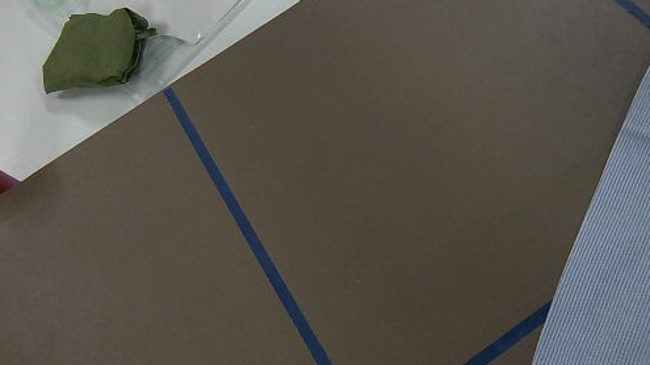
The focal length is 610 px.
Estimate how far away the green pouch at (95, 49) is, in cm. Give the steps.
Real size ≈ 12.5 cm
Edges: (49, 55), (145, 43)
Size in pixels = √((145 - 49)² + (55 - 43)²) = 97 px
Distance from the camera = focal length · real size / size in pixels = 610 · 12.5 / 97 = 78.6 cm
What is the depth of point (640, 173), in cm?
48.7
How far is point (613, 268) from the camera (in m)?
0.46
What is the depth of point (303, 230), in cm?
52.7
